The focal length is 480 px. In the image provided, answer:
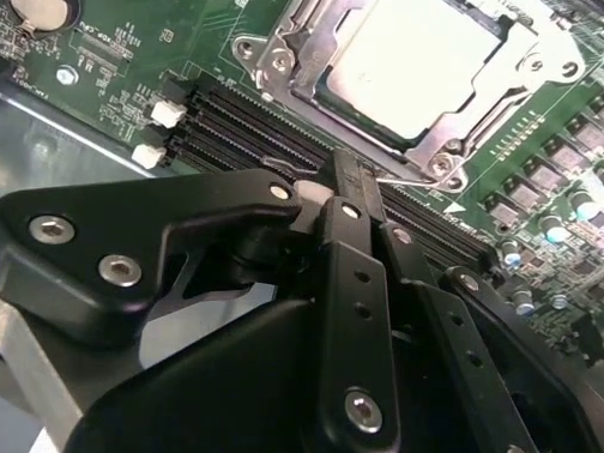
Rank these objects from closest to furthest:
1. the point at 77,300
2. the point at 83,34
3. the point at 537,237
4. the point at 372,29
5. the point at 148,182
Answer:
1. the point at 77,300
2. the point at 148,182
3. the point at 372,29
4. the point at 83,34
5. the point at 537,237

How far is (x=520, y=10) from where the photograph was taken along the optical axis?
143 mm

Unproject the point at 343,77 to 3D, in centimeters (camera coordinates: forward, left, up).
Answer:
(15.9, -1.4, 5.1)

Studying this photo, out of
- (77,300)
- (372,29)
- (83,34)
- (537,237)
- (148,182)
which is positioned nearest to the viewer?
(77,300)

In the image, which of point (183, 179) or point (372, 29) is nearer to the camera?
point (183, 179)

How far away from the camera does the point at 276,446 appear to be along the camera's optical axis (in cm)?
6.2

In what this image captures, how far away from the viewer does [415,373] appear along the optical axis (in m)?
0.086

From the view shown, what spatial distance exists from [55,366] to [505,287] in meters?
0.200

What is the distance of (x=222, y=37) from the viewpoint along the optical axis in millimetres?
163

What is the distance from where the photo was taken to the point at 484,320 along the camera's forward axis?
10.7cm

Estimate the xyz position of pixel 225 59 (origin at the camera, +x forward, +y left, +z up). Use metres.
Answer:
(0.168, 0.027, 0.060)

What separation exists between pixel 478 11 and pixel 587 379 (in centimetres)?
17.7

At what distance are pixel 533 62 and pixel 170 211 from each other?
0.423 ft

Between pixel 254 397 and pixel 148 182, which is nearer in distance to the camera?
pixel 254 397

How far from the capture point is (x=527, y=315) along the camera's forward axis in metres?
0.230

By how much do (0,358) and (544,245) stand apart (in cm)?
19.9

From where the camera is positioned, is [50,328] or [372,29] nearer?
[50,328]

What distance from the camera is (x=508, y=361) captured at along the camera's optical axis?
10.1cm

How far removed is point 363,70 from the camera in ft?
0.512

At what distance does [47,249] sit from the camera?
68 mm

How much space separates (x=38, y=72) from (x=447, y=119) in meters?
0.154

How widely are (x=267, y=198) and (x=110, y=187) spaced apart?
0.034 metres

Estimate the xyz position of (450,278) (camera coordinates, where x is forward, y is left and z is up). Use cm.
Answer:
(11.6, -3.6, -1.3)
